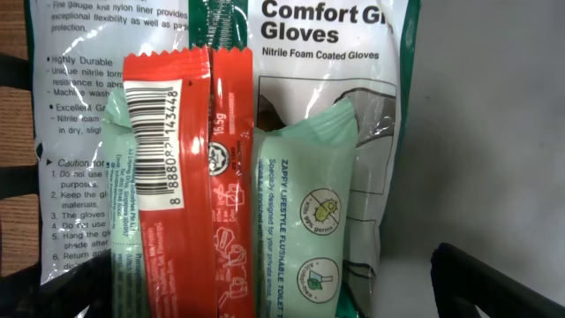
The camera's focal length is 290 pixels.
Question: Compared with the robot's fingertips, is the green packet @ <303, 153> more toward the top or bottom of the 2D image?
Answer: top

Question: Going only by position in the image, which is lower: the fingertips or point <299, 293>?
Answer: point <299, 293>

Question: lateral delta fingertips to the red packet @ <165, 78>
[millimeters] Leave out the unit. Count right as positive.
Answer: -29

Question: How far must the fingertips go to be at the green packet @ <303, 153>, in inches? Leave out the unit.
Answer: 1.6

